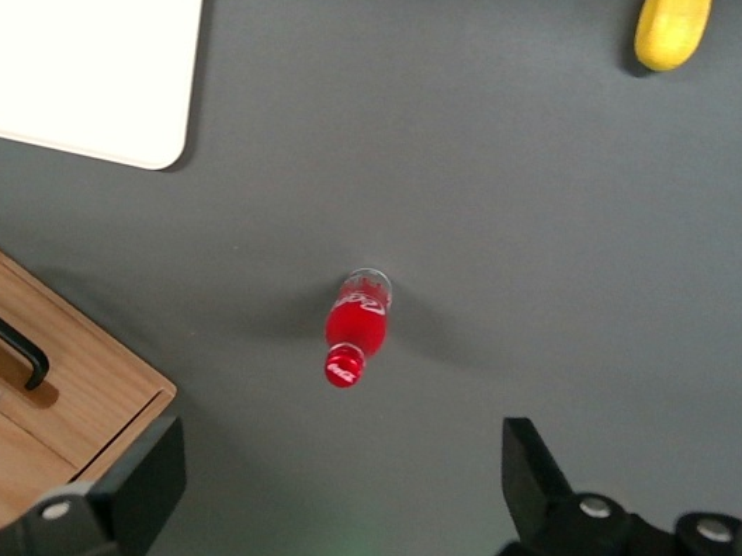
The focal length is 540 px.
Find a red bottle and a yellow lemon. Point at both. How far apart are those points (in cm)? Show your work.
Red bottle: at (356, 326), depth ≈ 44.6 cm
Yellow lemon: at (673, 16), depth ≈ 45.7 cm
Gap across the image ≈ 37.6 cm
Depth gap = 45.7 − 44.6 = 1.1 cm
Distance = √(gap across the image² + depth gap²) = √(37.6² + 1.1²) = 37.6 cm
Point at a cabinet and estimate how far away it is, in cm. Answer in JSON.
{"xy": [97, 391], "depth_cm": 53.4}
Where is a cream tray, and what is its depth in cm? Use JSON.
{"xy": [54, 18], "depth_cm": 53.6}
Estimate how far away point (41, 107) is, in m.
0.56
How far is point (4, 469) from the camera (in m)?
0.41
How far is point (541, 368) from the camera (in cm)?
58.7
